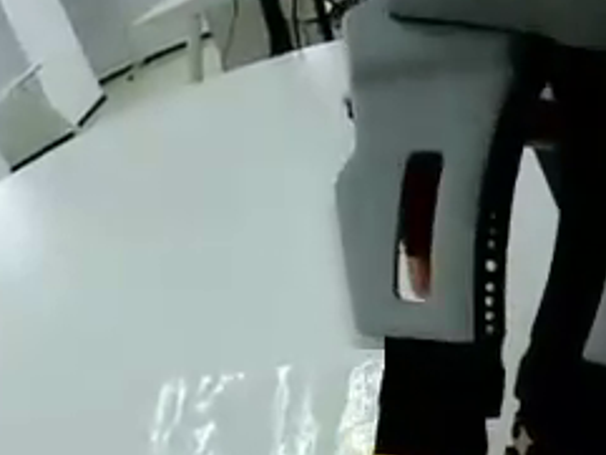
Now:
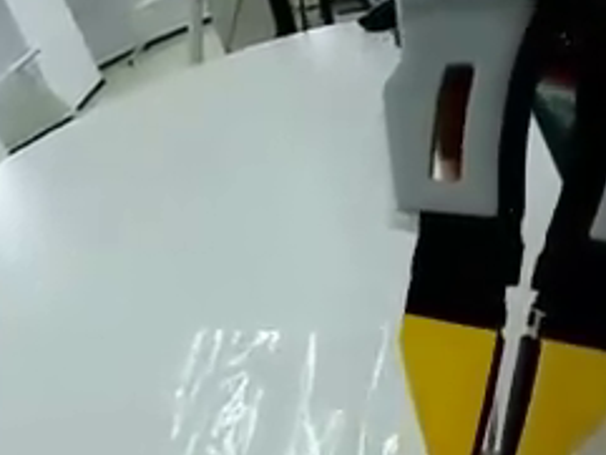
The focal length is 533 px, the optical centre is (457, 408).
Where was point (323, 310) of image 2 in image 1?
[312, 339]
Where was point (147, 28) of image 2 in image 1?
[146, 43]
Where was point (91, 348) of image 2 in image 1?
[85, 375]
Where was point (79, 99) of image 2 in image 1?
[80, 115]
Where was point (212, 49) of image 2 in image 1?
[211, 65]
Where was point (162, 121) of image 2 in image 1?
[156, 143]
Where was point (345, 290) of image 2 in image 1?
[335, 318]
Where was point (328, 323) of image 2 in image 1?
[317, 352]
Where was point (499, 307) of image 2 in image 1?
moved
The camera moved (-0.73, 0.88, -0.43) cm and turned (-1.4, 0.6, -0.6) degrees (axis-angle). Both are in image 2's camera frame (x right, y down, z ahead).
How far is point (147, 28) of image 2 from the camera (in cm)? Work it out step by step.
Match in image 1: (146, 43)
Lens distortion: too large to triangulate
Depth ≈ 292.6 cm
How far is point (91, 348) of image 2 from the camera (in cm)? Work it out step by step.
Match in image 1: (85, 375)
Lens distortion: too large to triangulate
Depth ≈ 30.1 cm
